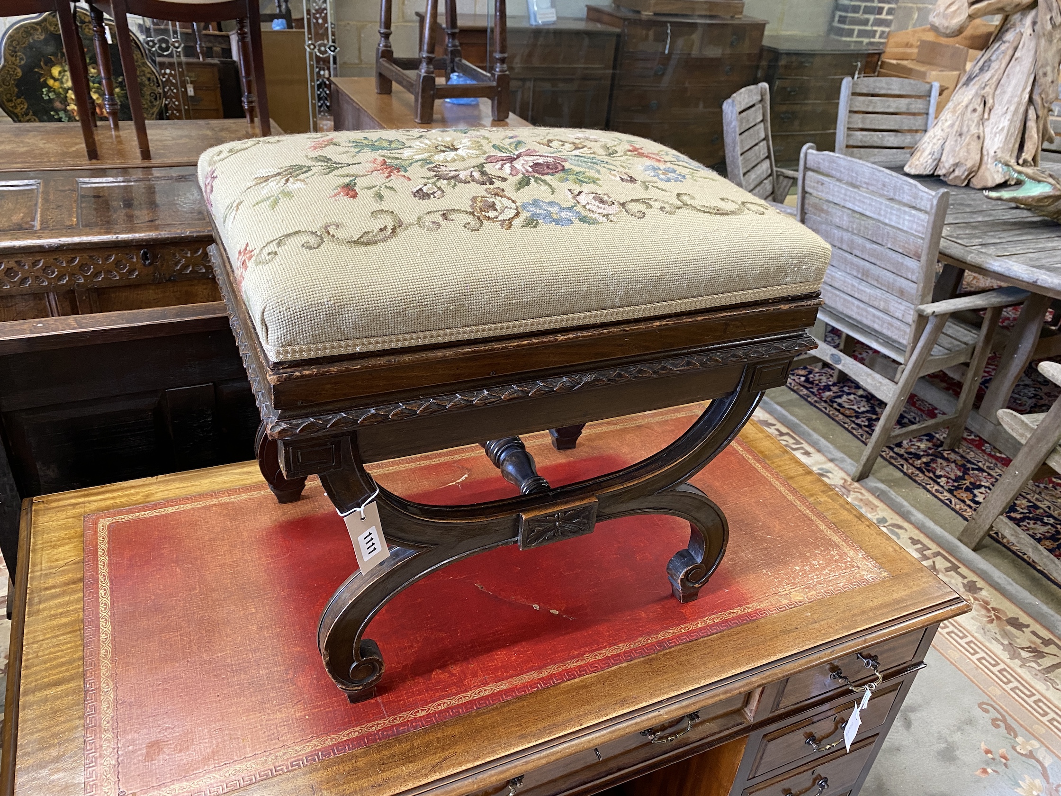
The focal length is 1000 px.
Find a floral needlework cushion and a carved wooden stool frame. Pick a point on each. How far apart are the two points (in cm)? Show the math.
Floral needlework cushion: pixel (483, 233), depth ≈ 80.4 cm
Carved wooden stool frame: pixel (517, 408), depth ≈ 86.1 cm
Offset in the image plane ≈ 14.2 cm
Depth offset = 86.1 - 80.4 = 5.7 cm
Straight-line distance = √(offset in the image plane² + depth offset²) = √(14.2² + 5.7²) = 15.3 cm
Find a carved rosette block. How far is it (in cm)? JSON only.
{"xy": [556, 524], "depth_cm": 96.3}
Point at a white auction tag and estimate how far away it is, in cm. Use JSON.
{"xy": [367, 537], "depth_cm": 86.8}
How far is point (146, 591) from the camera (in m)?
1.057
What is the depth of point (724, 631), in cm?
107.3
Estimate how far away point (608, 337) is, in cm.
83.8
